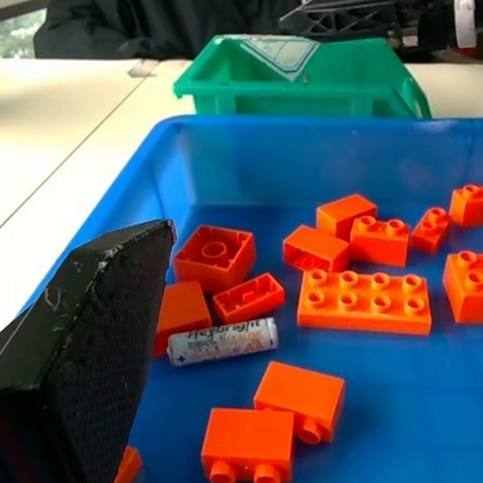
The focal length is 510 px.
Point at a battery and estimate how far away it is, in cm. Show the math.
Pixel: (249, 337)
Edges: (169, 351), (277, 332)
Size in pixels = sqrt((277 - 169)**2 + (351 - 332)**2) = 110 px
Physical size ~ 4.6 cm
Depth = focal length * physical size / size in pixels = 510 * 4.6 / 110 = 21.3 cm
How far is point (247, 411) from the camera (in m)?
0.18
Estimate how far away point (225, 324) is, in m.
0.23
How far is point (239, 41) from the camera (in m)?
0.41
